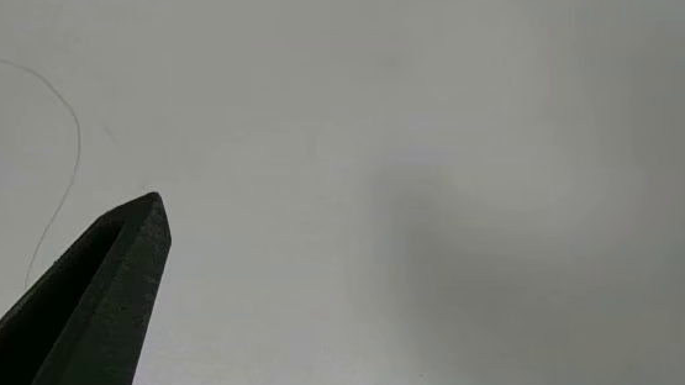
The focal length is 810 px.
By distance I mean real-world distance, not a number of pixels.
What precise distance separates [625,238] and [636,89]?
46mm

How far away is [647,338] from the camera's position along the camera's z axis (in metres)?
0.223

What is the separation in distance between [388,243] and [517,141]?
50mm

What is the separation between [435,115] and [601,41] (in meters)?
0.056

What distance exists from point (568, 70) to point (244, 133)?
0.103 meters

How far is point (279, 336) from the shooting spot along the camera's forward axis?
0.244m

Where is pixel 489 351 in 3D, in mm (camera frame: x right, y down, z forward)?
(43, 47, 231)

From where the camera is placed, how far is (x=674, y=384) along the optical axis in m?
0.219

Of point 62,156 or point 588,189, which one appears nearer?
point 588,189

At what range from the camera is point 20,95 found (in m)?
0.277

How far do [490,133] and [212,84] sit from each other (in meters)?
0.090

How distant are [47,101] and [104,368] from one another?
19.1cm

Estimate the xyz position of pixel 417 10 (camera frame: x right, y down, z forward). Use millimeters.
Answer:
(25, -57, 258)

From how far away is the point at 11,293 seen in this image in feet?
0.863

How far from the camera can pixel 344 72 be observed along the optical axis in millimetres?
258

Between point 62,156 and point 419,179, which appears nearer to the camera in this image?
point 419,179

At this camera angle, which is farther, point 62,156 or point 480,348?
point 62,156

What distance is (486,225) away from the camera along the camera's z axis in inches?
9.41

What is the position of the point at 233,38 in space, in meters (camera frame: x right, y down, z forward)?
(-0.034, -0.049, 0.267)

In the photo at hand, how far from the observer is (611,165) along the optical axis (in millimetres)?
236

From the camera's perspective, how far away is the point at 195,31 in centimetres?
27.0
